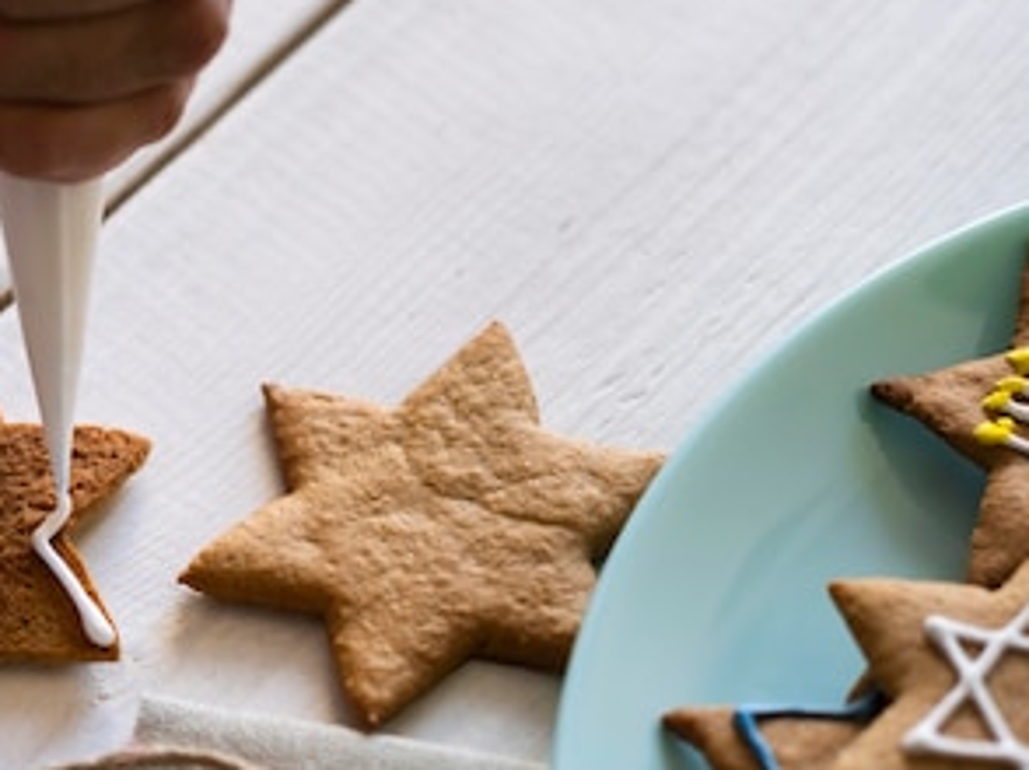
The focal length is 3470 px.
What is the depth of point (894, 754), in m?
0.580
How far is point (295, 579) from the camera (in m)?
0.649
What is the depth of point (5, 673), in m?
0.654
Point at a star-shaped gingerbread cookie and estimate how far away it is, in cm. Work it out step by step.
Pixel: (428, 526)
Edges: (187, 582), (656, 470)
Size in pixels = sqrt((656 - 187)^2 + (582 - 470)^2) = 482 px
Real size ≈ 9.1 cm
Distance = focal length * real size / size in pixels = 3470 * 9.1 / 482 = 65.5 cm
